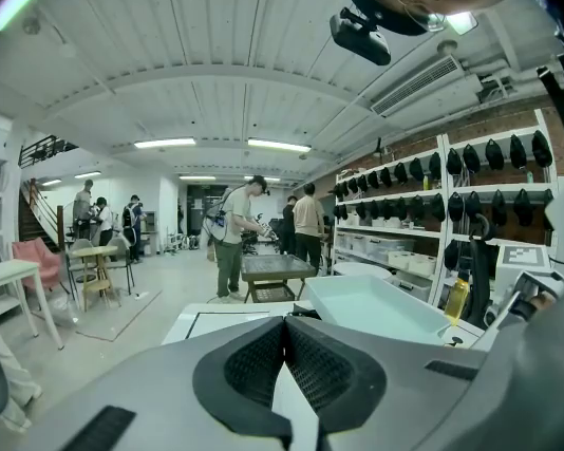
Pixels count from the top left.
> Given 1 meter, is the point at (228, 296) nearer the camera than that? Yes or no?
no
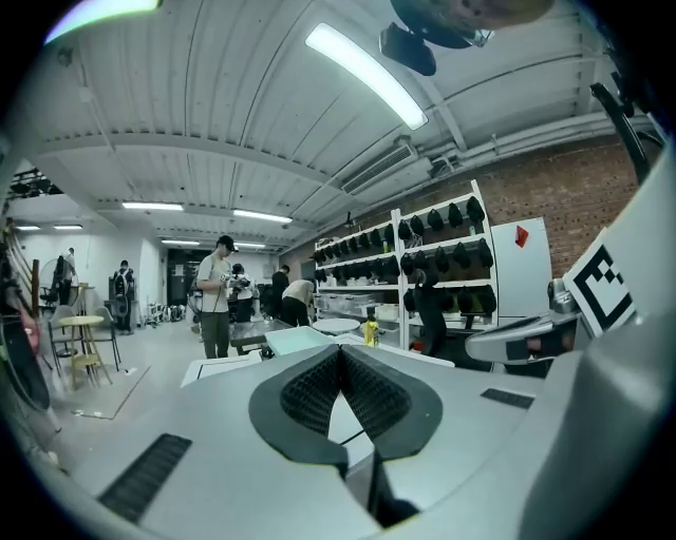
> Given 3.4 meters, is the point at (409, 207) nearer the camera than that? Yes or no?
yes
